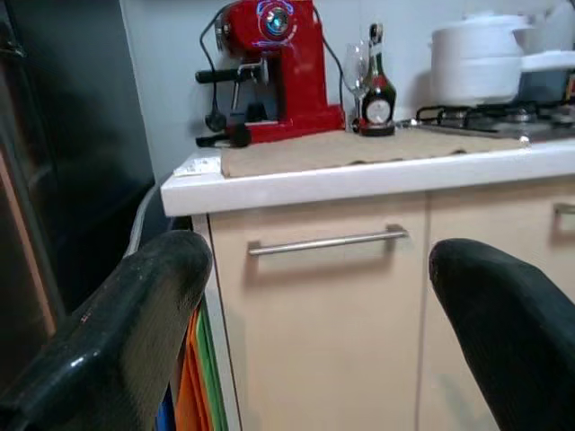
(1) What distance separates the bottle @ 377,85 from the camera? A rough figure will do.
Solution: 85 cm
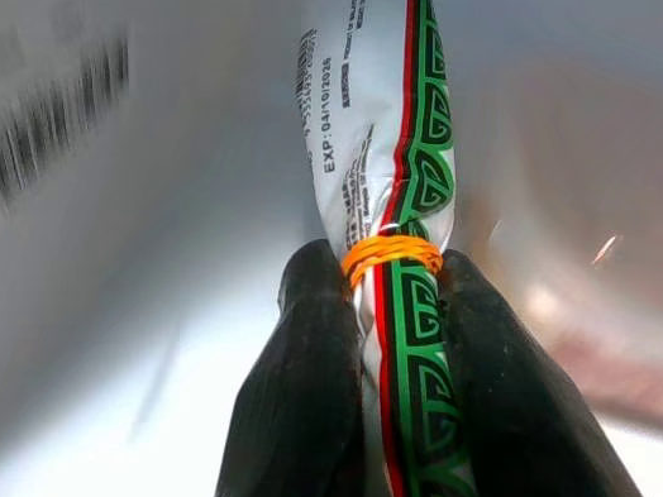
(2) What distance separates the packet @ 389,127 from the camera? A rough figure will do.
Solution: 9 cm
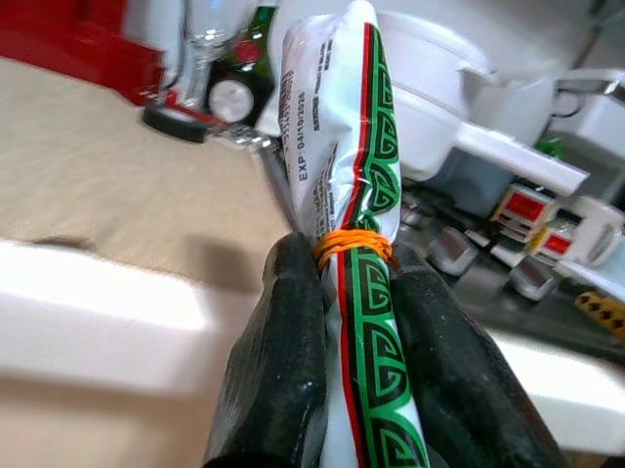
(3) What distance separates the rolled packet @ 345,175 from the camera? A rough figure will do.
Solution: 9 cm
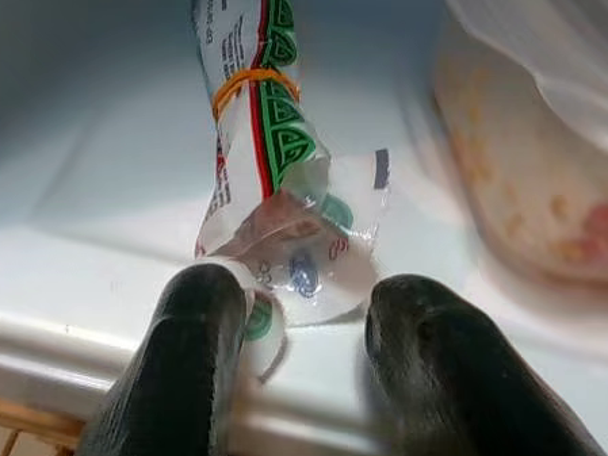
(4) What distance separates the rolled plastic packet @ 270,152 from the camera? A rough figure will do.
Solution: 13 cm
